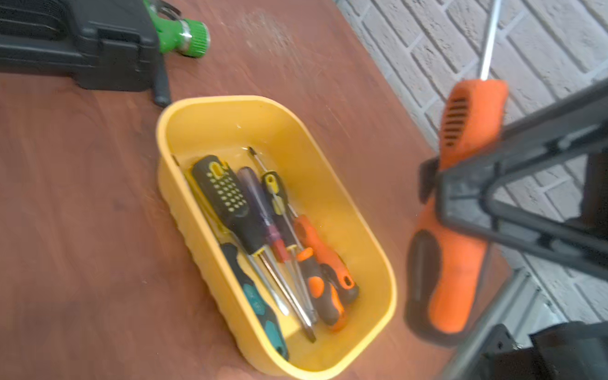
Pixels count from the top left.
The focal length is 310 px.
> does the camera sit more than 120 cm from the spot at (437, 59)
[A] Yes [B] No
B
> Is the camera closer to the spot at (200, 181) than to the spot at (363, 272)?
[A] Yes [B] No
A
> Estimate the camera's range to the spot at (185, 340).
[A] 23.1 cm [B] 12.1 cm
A
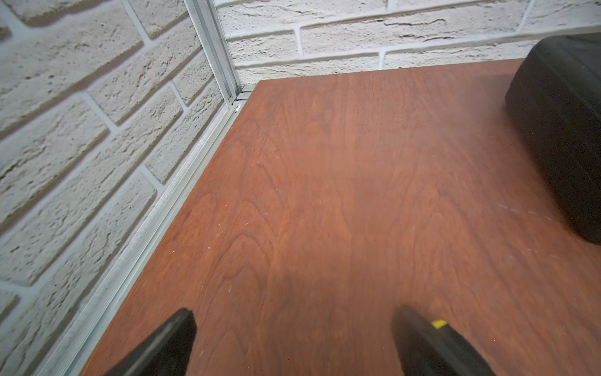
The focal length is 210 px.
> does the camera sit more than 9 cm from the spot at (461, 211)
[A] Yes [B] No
A
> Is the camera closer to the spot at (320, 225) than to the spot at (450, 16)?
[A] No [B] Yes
B
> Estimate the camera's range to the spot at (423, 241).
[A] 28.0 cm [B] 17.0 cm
B
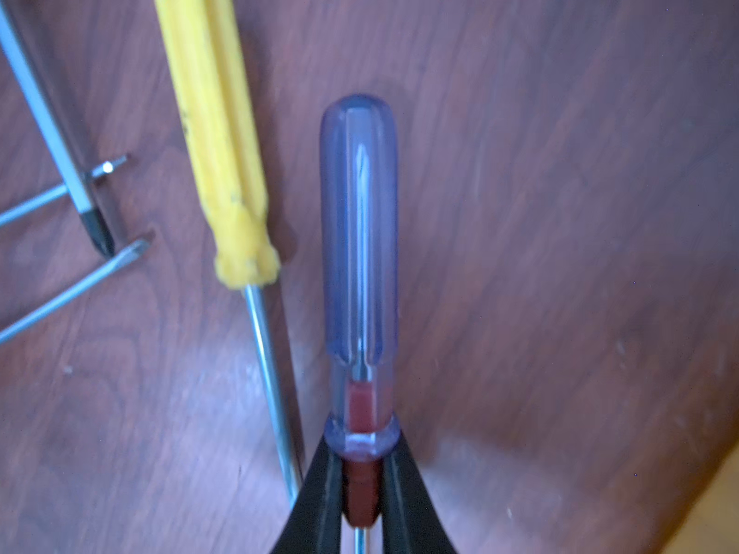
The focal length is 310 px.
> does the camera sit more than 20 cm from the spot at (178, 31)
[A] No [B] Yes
A
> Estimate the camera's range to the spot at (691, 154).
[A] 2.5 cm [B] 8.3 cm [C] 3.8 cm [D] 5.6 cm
B
